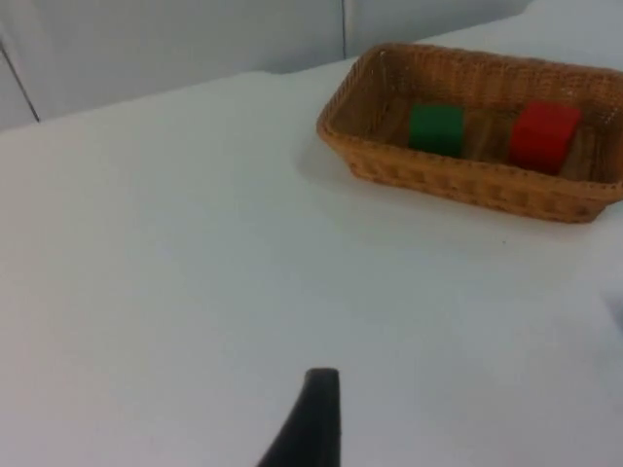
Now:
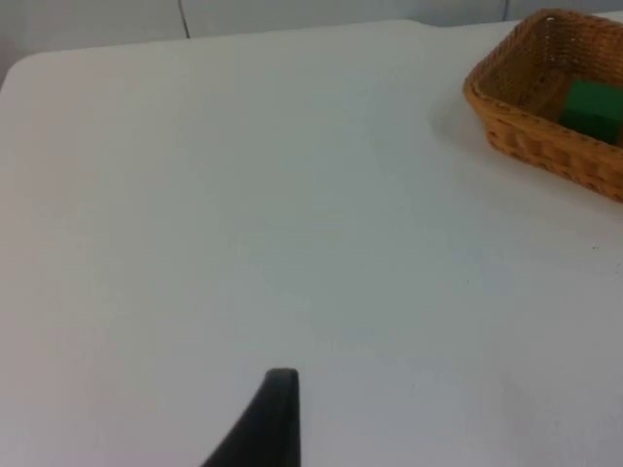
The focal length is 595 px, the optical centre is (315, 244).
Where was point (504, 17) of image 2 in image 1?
[345, 55]
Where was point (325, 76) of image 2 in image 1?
[187, 137]
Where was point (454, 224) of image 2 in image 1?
[335, 256]
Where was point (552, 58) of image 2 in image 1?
[392, 87]
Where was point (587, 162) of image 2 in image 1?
[439, 177]
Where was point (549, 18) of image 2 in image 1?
[382, 52]
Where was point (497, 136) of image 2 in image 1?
[358, 166]
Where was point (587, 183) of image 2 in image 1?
[444, 195]
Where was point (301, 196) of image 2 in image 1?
[184, 258]
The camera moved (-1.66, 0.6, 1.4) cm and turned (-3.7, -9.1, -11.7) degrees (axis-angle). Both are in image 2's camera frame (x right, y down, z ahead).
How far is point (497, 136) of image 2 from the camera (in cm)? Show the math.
Match in image 1: (358, 166)
Lens distortion: small
Corrected for the turn = (358, 166) rotated by (3.7, 9.1, 11.7) degrees = (475, 145)
Disparity in x = 475 - 497 = -22 px
Pixels from centre = 475 - 315 = 160 px
Depth = (focal length * move right - pixels from centre * move ahead) / disparity = (595 * (-1.66) - 160 * 1.4) / (-22) = (-987.7 - 224) / (-22) = -1211.7 / (-22) = 55.1 cm
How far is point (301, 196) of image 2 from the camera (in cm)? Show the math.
Match in image 1: (184, 258)
Lens distortion: small
Corrected for the turn = (184, 258) rotated by (3.7, 9.1, 11.7) degrees = (284, 203)
Disparity in x = 284 - 301 = -17 px
Pixels from centre = 284 - 315 = -31 px
Depth = (focal length * move right - pixels from centre * move ahead) / disparity = (595 * (-1.66) - (-31) * 1.4) / (-17) = (-987.7 - (-43.4)) / (-17) = -944.3 / (-17) = 55.5 cm
